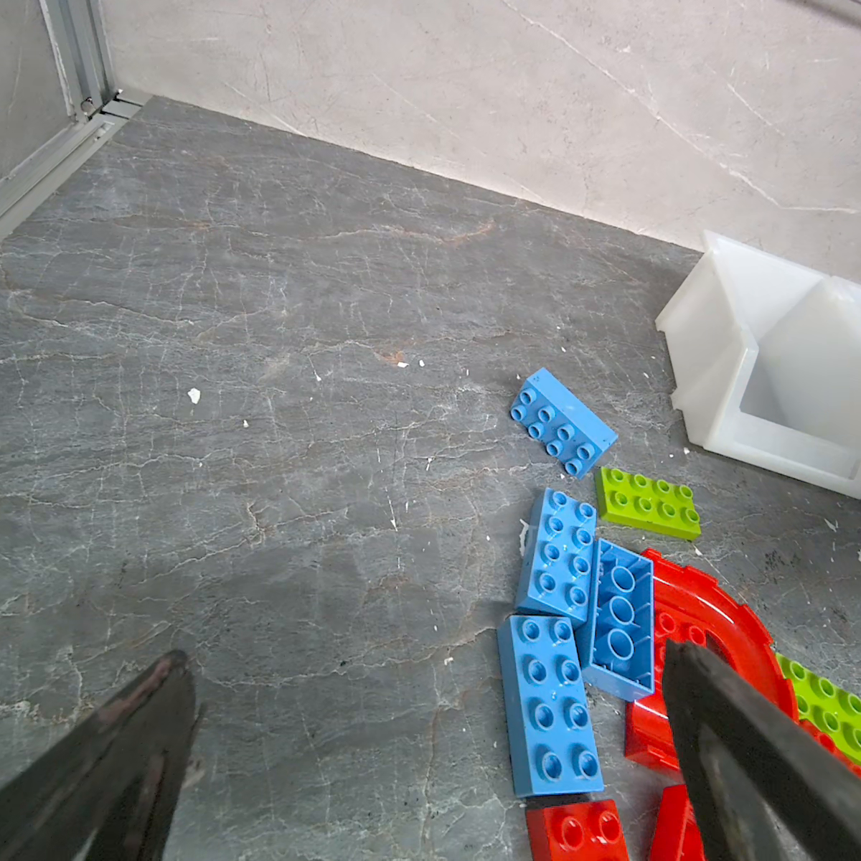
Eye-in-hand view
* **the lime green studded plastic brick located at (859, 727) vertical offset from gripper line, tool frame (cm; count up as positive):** -16
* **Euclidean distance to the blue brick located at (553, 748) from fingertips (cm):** 14
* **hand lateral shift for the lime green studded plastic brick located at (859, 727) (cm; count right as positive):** +22
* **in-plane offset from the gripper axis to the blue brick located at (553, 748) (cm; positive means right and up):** +5, -12
